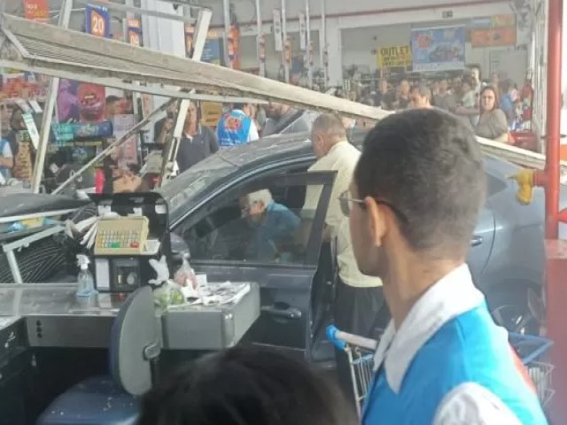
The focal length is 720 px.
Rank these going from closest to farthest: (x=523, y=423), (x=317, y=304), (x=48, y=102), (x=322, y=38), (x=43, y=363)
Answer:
(x=523, y=423), (x=43, y=363), (x=317, y=304), (x=48, y=102), (x=322, y=38)

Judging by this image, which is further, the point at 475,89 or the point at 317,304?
the point at 475,89

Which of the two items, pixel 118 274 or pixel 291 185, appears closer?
pixel 118 274

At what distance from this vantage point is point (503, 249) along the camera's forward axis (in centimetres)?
406

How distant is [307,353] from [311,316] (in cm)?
21

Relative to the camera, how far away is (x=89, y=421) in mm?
2436

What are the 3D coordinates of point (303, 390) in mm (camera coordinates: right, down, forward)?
(24, 217, 874)

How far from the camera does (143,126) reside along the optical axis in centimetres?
513

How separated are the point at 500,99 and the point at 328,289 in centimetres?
1041

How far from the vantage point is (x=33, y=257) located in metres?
3.67

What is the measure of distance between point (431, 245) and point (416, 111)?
0.25 m

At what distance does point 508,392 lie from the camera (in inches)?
43.8

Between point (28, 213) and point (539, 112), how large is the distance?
389 inches

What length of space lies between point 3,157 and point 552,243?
7.82 m

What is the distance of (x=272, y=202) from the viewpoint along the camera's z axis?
12.6ft

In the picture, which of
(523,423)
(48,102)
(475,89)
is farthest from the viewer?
(475,89)

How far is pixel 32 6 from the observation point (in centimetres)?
991

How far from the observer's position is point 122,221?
3.07 m

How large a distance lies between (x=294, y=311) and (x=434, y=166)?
7.39ft

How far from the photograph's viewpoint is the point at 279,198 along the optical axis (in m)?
3.81

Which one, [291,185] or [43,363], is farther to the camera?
[291,185]

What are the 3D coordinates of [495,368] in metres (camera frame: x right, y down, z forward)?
(0.33, 0.25, 1.12)

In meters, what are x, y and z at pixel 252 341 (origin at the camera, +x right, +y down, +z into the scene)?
(-0.15, 0.62, 3.44)
